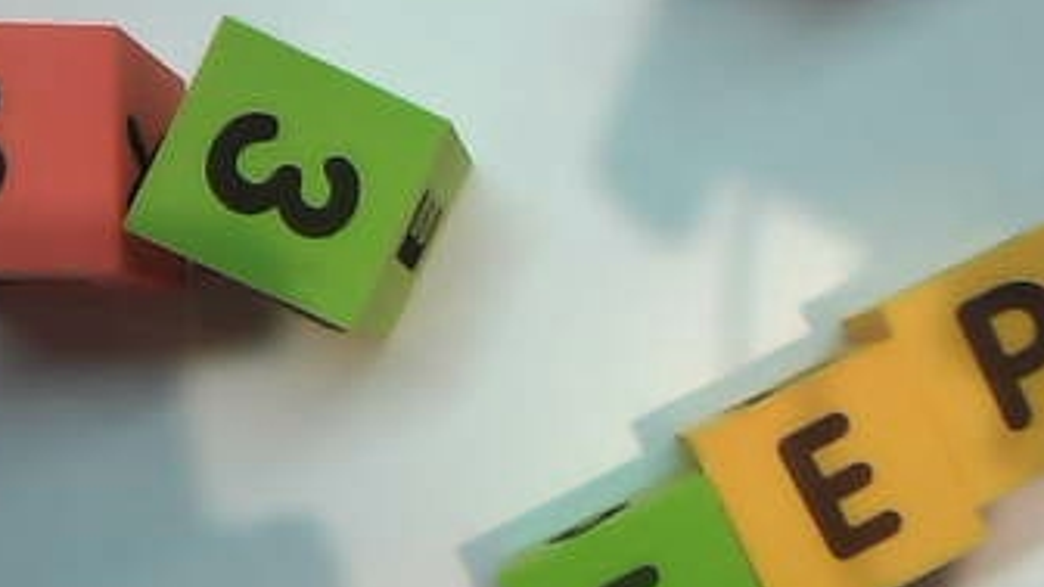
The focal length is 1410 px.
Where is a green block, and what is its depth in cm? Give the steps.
Location: (302, 181)
Endpoints: (253, 286), (352, 76)
Size in the image = sqrt((352 - 253)^2 + (286 - 76)^2) = 232 px
Physical size: about 4.8 cm
Depth = focal length * physical size / size in the image = 1410 * 4.8 / 232 = 29.2 cm
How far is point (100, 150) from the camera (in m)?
0.289
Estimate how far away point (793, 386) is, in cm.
30.6
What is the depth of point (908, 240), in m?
0.357
